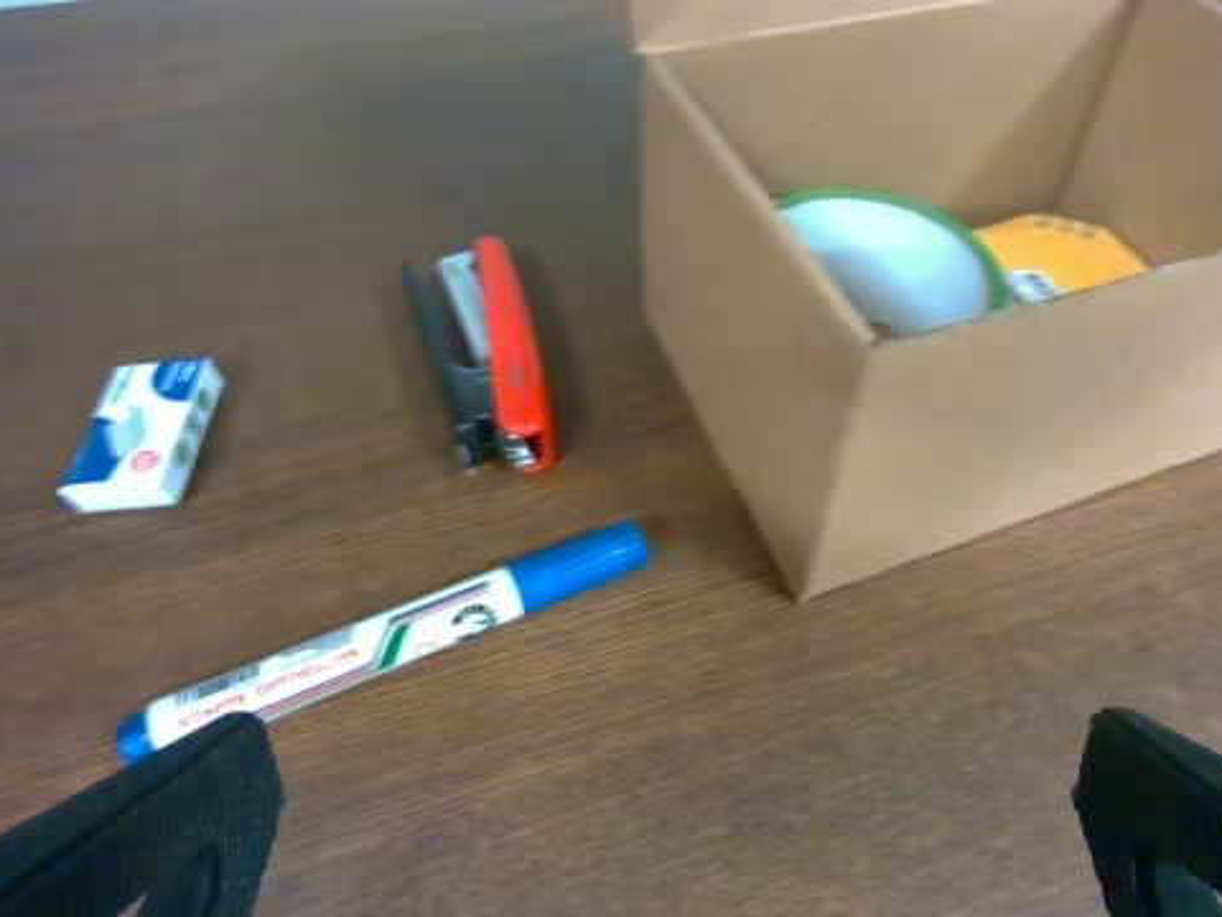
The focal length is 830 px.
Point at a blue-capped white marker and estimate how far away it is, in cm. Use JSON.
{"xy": [418, 627], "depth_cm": 21.7}
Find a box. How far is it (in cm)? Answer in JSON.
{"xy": [1136, 115], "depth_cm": 30.5}
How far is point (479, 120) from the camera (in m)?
0.401
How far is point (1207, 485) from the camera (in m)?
0.270
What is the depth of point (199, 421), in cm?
26.8
